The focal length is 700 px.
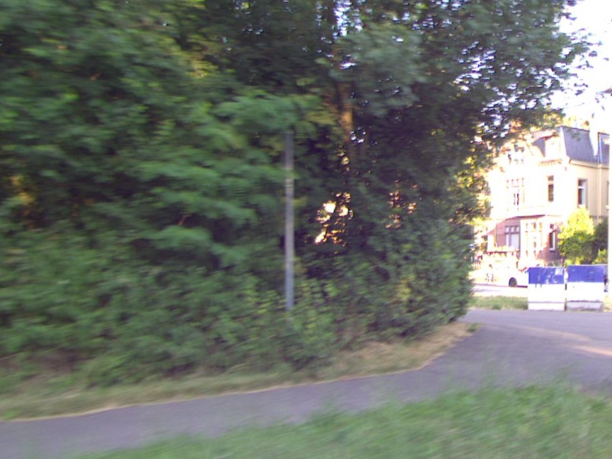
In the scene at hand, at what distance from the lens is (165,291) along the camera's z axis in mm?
8432

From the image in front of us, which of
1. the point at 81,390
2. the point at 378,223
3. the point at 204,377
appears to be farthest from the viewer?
the point at 378,223

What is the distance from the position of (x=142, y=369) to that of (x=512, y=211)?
5722cm

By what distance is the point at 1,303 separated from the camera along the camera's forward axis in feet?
24.8

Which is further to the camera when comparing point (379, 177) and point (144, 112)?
point (379, 177)

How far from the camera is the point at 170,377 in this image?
8.24 m

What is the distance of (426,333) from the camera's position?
38.4ft

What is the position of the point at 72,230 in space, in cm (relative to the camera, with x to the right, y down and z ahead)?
(-266, 2, 880)

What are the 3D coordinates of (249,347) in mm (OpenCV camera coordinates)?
(-656, 1380, 8690)

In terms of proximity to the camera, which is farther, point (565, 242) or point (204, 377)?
point (565, 242)

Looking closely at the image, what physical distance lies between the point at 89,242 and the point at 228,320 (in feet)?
5.99

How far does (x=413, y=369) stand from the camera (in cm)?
902

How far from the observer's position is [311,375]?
8.55 m

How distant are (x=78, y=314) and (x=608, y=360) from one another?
675 centimetres

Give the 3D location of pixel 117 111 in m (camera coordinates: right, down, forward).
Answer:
(-2.04, -1.25, 8.36)

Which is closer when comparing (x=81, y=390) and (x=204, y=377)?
(x=81, y=390)

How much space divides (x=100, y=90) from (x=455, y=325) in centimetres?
765

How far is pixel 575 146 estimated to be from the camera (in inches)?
2284

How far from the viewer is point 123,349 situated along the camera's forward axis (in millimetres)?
8031

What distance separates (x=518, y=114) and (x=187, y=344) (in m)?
6.74

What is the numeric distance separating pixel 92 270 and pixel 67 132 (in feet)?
4.69

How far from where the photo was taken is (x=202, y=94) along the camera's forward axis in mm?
9189

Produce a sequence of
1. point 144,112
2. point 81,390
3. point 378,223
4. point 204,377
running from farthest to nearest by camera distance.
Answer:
1. point 378,223
2. point 144,112
3. point 204,377
4. point 81,390
